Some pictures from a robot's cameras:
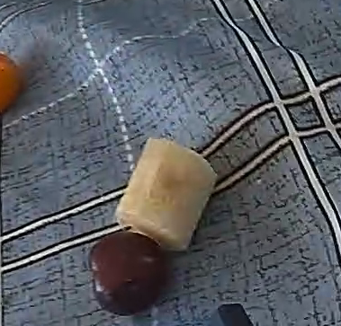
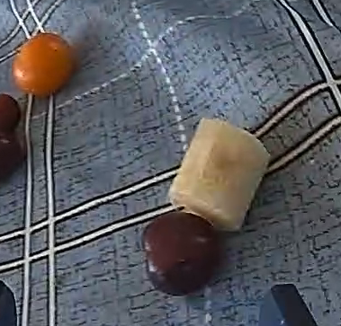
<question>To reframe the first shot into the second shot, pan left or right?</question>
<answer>left</answer>
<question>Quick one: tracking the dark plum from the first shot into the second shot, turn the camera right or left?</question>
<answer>right</answer>
